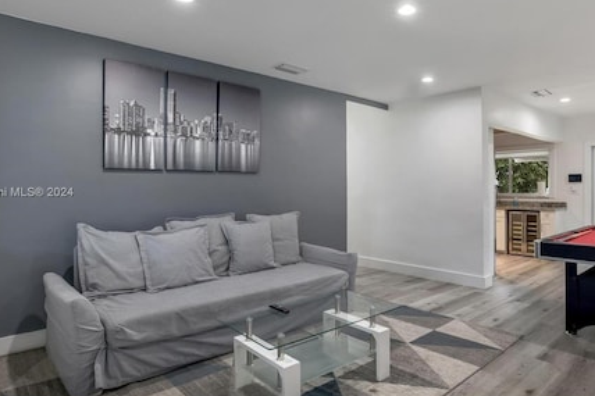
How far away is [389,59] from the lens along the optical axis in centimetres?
387

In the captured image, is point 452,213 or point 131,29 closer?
point 131,29

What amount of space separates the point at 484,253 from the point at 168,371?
12.3ft

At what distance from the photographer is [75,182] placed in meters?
3.51

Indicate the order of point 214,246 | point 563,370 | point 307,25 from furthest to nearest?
point 214,246, point 307,25, point 563,370

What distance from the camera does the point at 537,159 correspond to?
24.0 feet

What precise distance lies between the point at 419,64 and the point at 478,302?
2.67 meters

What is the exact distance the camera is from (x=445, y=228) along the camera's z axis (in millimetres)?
5102

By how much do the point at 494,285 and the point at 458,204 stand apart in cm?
115

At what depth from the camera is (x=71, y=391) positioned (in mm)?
2521

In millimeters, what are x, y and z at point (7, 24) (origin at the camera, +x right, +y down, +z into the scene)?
(-2153, -1308, 3217)

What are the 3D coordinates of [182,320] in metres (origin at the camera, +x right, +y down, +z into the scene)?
(-0.78, 0.85, 2.85)

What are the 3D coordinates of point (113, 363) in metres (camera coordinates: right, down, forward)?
(-1.13, 1.03, 2.62)

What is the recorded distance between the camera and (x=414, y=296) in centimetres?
452

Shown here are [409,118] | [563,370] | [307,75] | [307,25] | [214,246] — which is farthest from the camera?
[409,118]

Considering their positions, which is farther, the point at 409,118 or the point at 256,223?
the point at 409,118

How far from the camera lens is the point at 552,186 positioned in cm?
675

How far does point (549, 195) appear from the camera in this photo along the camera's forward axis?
22.3 ft

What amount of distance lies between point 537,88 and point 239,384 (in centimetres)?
477

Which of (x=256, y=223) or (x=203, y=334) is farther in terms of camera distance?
(x=256, y=223)

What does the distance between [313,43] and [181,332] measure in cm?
261

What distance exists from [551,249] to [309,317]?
211 centimetres

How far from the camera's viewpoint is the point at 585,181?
20.8 feet
